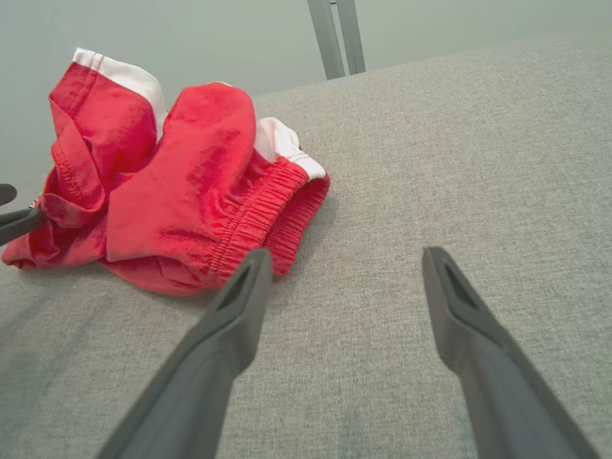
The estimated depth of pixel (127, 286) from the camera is 24.3 cm.
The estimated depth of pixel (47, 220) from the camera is 23.4 cm.
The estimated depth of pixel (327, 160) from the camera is 28.3 cm.
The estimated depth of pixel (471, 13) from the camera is 63.3 cm.
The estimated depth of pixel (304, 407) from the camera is 16.5 cm.
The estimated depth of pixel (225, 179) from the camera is 18.9 cm.
